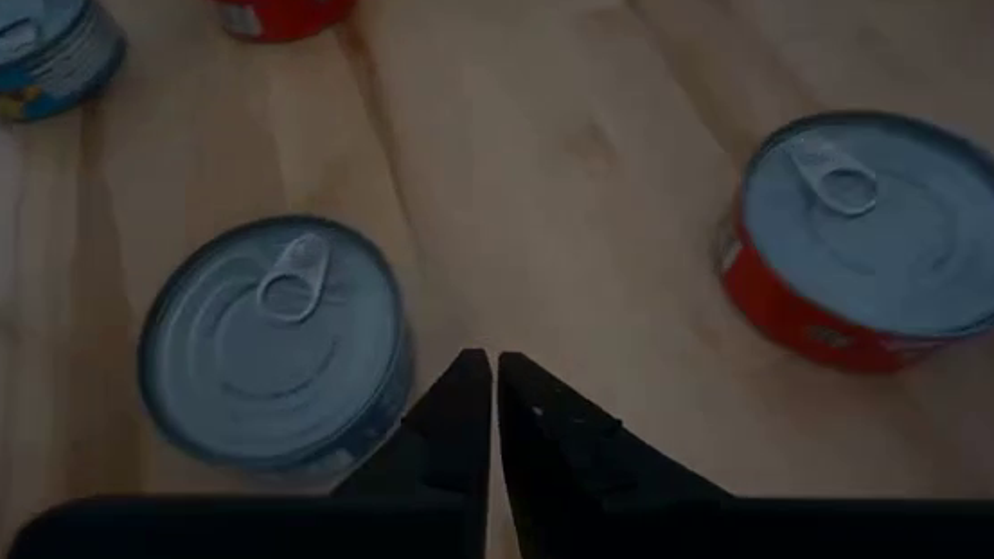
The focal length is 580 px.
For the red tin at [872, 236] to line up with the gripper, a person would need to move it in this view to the left.
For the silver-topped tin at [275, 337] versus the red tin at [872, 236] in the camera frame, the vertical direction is down.
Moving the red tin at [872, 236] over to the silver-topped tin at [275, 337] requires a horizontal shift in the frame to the left.
